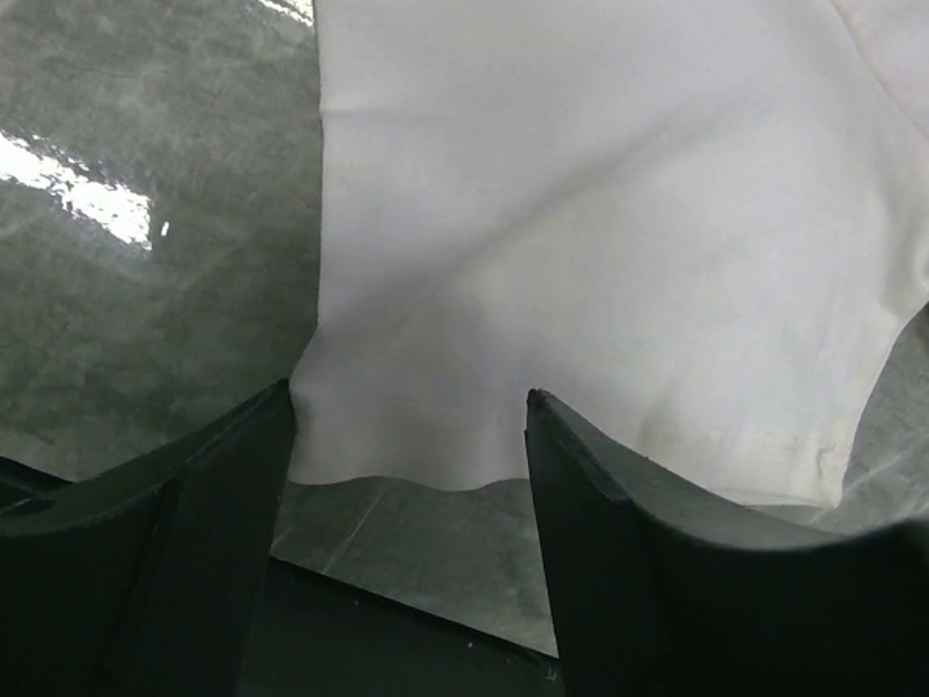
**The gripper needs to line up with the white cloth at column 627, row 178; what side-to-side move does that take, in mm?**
56 mm right

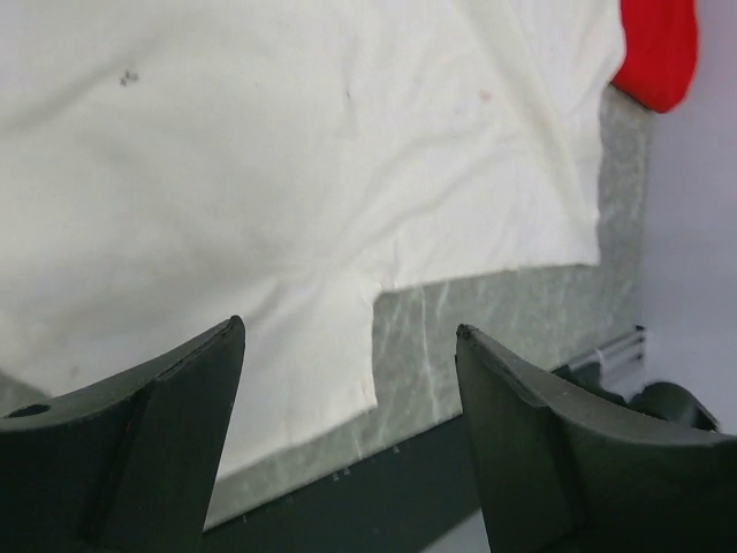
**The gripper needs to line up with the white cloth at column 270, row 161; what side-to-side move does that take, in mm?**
54 mm left

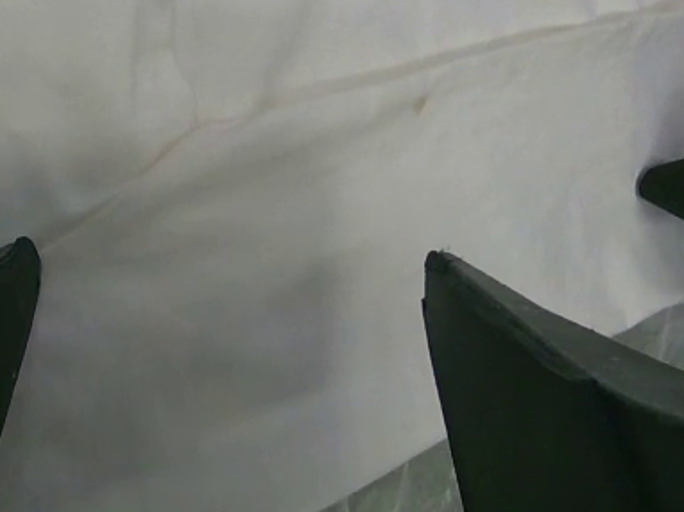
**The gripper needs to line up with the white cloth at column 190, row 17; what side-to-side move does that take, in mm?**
10 mm left

